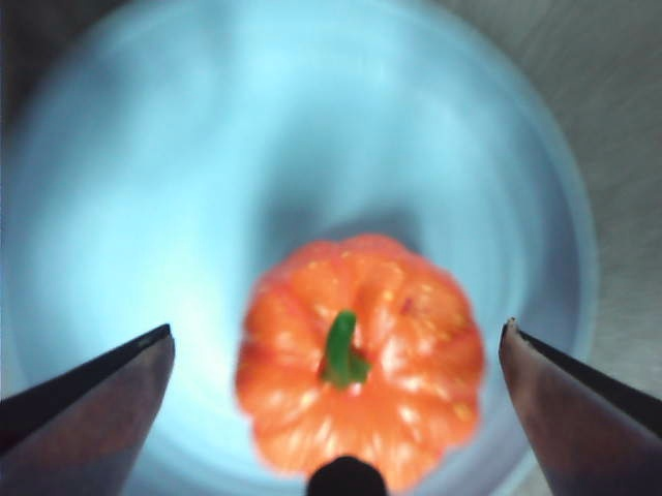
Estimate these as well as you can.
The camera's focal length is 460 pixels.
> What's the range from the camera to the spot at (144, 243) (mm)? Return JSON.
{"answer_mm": 183}
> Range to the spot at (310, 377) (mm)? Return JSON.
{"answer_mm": 129}
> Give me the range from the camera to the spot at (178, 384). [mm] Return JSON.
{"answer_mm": 186}
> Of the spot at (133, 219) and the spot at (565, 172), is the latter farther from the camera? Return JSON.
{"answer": false}
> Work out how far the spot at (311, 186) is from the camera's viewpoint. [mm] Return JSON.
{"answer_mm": 181}
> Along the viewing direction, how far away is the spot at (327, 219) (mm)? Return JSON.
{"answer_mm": 182}
